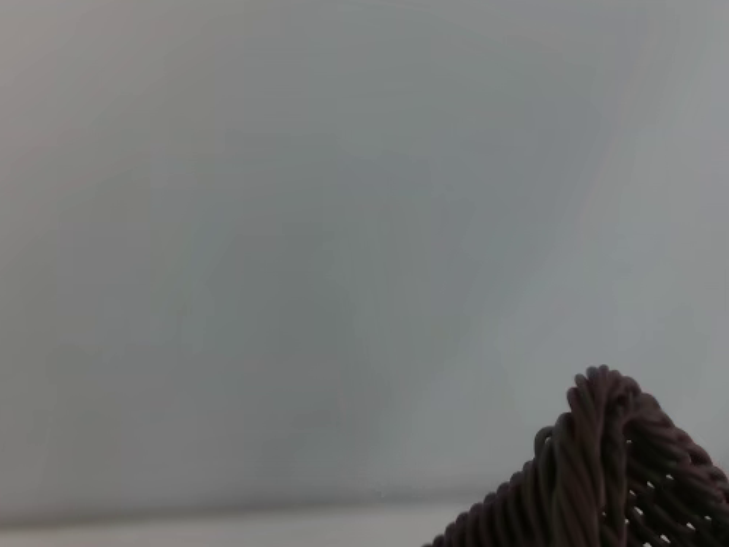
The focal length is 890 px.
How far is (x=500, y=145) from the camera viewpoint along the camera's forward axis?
36.0cm

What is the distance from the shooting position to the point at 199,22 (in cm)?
26.9

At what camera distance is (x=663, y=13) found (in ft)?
1.121

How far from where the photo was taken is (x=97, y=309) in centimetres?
32.8

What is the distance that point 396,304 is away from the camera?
1.319 feet

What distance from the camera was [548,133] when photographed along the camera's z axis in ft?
1.198

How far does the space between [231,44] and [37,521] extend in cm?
24.2

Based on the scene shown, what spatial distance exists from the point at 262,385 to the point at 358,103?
0.148m

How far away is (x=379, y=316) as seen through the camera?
40.2 cm

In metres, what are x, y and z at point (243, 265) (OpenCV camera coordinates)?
(-0.047, -0.003, 0.346)

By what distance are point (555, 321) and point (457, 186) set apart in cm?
12.7

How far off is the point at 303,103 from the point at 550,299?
0.635 ft

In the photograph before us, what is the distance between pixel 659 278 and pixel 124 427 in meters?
0.277

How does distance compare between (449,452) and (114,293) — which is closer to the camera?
(114,293)

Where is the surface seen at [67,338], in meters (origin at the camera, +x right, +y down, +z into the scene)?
(-0.112, 0.025, 0.332)

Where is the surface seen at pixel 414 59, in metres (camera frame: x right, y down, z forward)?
(0.017, -0.074, 0.313)

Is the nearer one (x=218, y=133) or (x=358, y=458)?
(x=218, y=133)

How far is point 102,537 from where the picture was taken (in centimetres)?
41.0

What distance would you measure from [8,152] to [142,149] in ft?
0.137

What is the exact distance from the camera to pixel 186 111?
0.288 m
